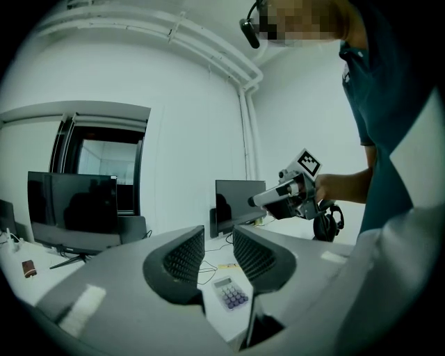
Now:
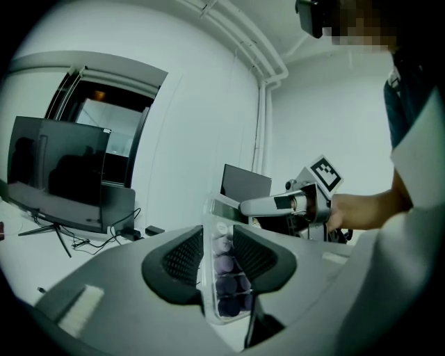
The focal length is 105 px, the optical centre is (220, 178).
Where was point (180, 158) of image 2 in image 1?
[177, 181]
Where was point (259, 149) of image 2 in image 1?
[248, 155]
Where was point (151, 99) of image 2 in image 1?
[142, 132]
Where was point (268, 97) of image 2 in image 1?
[249, 103]
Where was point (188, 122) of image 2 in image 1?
[177, 147]
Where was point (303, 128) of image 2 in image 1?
[287, 126]
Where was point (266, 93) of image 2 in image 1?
[246, 99]
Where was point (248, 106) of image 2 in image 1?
[231, 116]
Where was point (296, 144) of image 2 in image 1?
[283, 143]
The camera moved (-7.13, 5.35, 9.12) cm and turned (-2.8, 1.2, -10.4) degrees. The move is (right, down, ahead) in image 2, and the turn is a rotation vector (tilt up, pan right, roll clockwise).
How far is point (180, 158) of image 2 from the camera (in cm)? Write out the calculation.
Match in image 1: (177, 181)
Lens distortion: small
With the camera's turn undone = (177, 181) rotated by (2.8, -1.2, 10.4) degrees = (175, 168)
Shift in y = 168 − 158 = 10 px
Pixels from centre = 168 − 178 = -10 px
Depth = (focal length × move down − pixels from centre × move ahead) / shift = (105 × 5.35 − (-10) × 9.12) / 10 = (561.75 − (-91.2)) / 10 = 652.95 / 10 = 65.3 cm
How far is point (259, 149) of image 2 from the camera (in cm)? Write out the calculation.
Match in image 1: (248, 155)
Lens distortion: small
With the camera's turn undone = (248, 155) rotated by (2.8, -1.2, 10.4) degrees = (250, 155)
Shift in x = 250 − 259 = -9 px, too small to triangulate
Depth by eye ≈ 114.0 cm
